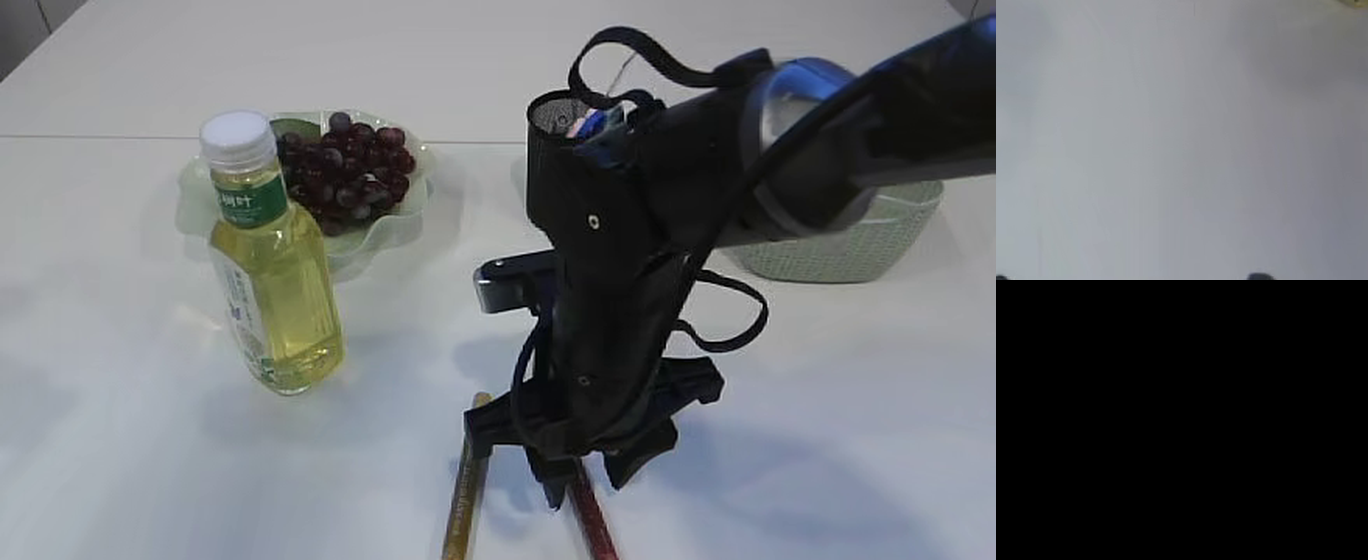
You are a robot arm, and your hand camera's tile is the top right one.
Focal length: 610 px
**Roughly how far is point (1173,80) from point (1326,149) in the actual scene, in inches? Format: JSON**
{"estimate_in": 3.2}

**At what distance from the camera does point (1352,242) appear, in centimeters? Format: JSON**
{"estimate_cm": 30.6}

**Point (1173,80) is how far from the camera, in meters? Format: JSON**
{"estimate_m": 0.287}

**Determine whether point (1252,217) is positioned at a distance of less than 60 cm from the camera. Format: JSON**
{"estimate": true}

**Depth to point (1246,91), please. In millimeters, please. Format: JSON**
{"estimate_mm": 294}

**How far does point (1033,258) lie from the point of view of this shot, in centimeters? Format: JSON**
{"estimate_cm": 27.8}

